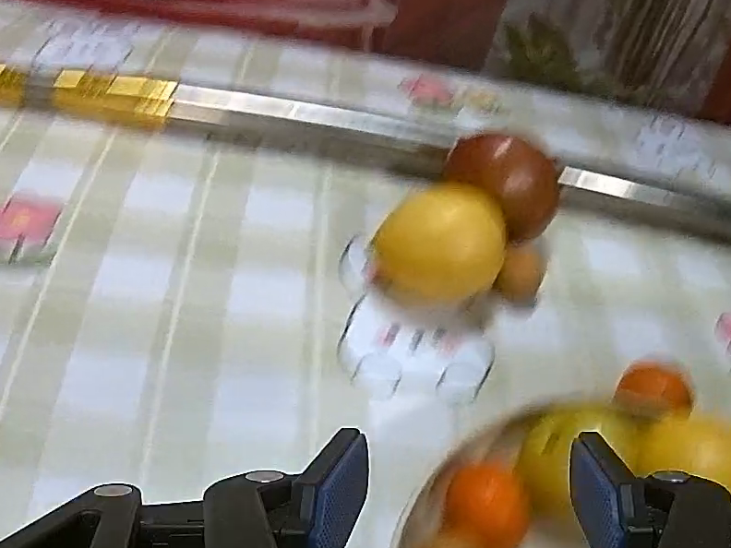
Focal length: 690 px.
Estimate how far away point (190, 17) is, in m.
0.60
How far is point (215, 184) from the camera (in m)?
0.34
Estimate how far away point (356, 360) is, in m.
0.29
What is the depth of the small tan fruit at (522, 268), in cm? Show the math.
Actual span ≈ 3.3 cm
Edge pixels: (511, 302), (533, 241)
Apparent span = √((533 - 511)² + (302 - 241)²) = 65 px
Distance from the camera = focal length × actual span / apparent span = 690 × 3.3 / 65 = 35.0 cm
